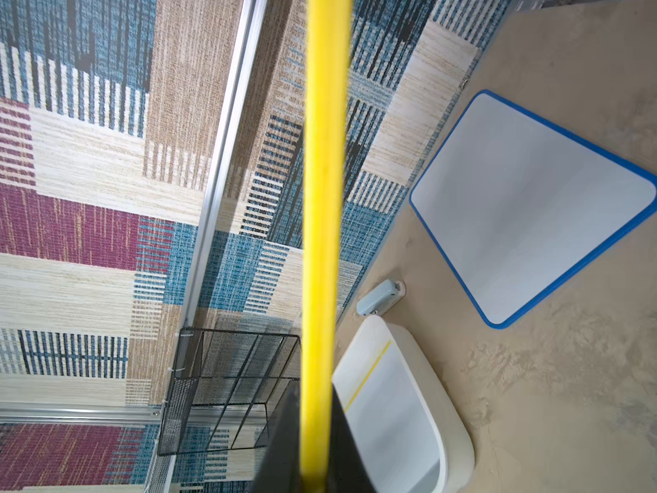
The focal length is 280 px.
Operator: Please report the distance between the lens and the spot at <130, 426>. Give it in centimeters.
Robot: approx. 81.4 cm
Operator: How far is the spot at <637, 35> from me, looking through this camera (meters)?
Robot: approx. 0.311 m
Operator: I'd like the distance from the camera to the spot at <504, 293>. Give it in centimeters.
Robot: approx. 37.7 cm
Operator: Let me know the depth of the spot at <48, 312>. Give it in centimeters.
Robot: approx. 58.6 cm
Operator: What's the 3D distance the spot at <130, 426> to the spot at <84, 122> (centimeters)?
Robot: approx. 81.5 cm
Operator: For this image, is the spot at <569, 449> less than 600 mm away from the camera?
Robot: yes
